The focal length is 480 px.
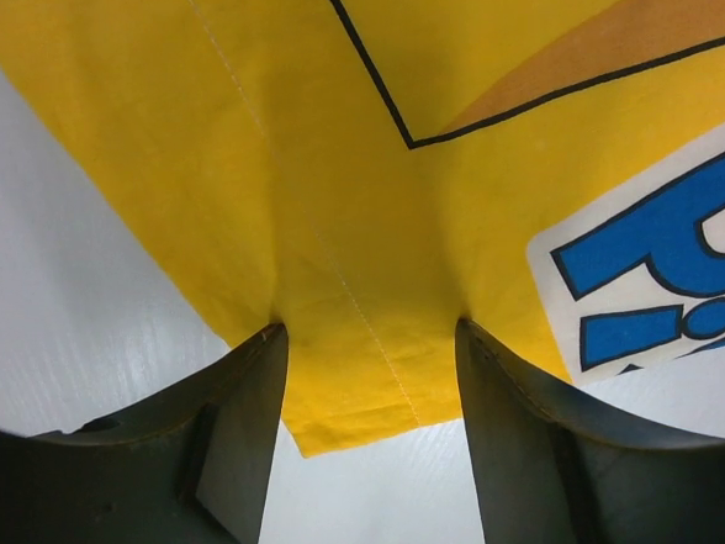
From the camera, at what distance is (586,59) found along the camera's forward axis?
0.317 ft

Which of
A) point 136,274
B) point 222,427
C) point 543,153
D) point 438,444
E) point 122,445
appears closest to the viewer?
point 122,445

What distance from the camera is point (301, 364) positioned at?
0.152 meters

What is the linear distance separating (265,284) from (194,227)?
0.080 feet

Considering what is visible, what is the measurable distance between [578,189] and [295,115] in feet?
0.227

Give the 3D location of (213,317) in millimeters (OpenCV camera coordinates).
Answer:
(-43, 13, 140)

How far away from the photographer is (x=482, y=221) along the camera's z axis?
0.393ft

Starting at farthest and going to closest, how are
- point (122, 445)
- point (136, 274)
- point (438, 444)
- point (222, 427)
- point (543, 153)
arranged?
point (438, 444) → point (136, 274) → point (543, 153) → point (222, 427) → point (122, 445)

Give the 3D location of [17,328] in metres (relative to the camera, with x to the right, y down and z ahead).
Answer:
(-0.102, 0.017, 0.141)

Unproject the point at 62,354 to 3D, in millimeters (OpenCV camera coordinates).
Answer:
(-93, 26, 149)

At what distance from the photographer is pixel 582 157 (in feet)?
0.361

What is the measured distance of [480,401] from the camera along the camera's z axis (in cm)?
11.2

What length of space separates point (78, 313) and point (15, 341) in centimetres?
2.5

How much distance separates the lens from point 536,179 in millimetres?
113

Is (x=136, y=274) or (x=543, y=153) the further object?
(x=136, y=274)

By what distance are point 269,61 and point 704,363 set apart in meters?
0.167

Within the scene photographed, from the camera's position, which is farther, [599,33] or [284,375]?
[284,375]

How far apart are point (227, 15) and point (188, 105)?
2.0cm

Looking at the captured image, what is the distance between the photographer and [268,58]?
0.095 metres

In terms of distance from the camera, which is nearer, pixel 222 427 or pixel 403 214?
pixel 222 427

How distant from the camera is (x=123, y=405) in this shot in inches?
6.51

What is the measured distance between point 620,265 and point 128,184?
12.8 centimetres

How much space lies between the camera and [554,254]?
0.128 meters
